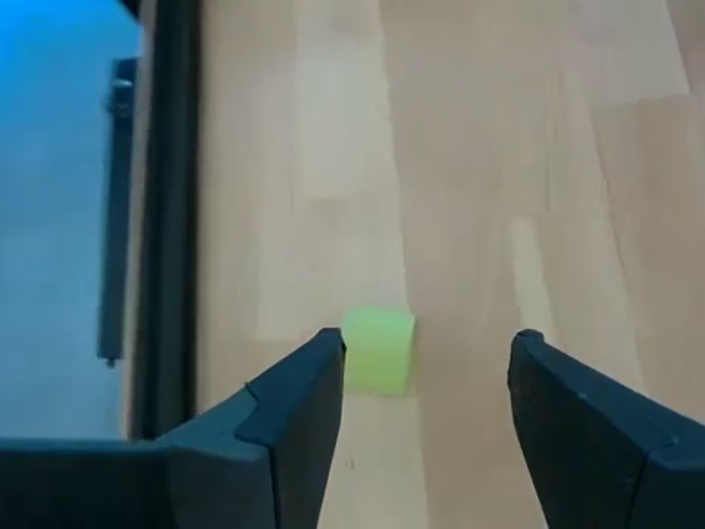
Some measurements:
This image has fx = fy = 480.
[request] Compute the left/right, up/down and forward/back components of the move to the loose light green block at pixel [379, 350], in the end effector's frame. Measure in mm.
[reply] Left 12 mm, down 48 mm and forward 84 mm
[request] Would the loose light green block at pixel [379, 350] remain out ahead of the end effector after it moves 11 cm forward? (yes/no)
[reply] No
